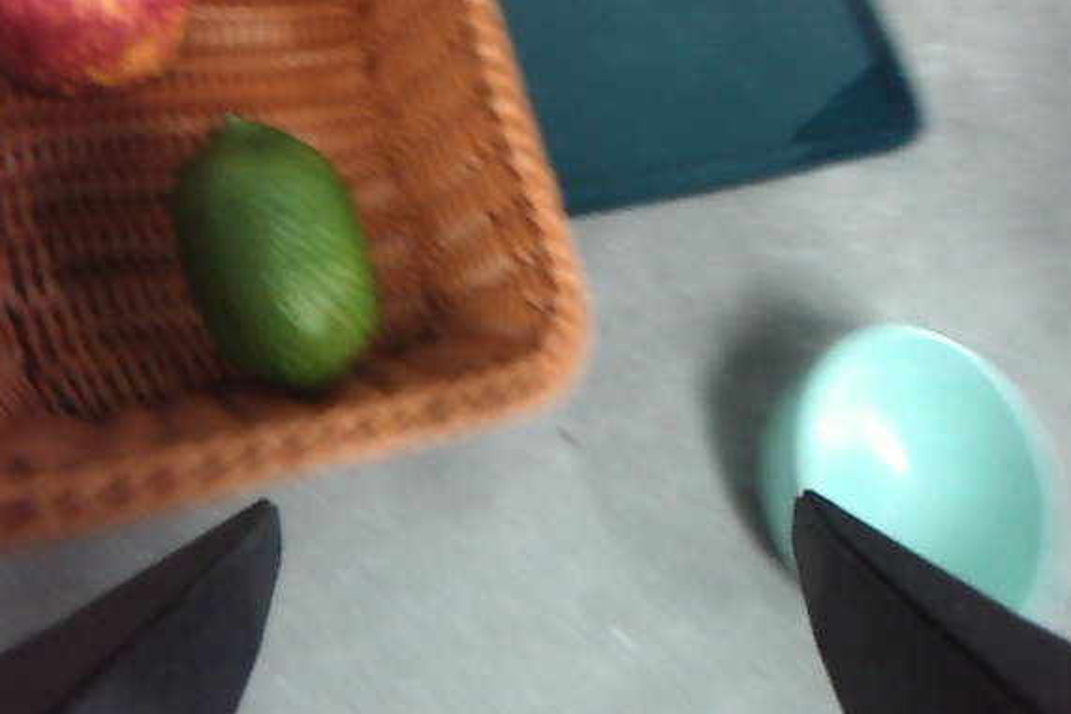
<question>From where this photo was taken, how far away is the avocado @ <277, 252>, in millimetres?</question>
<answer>About 243 mm.</answer>
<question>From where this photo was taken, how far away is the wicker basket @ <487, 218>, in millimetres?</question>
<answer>About 292 mm.</answer>
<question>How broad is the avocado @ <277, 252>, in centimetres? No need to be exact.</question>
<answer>About 5 cm.</answer>
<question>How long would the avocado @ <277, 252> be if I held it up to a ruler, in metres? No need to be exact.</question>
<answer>About 0.09 m.</answer>
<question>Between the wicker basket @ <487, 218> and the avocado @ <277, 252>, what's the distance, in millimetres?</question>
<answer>About 77 mm.</answer>
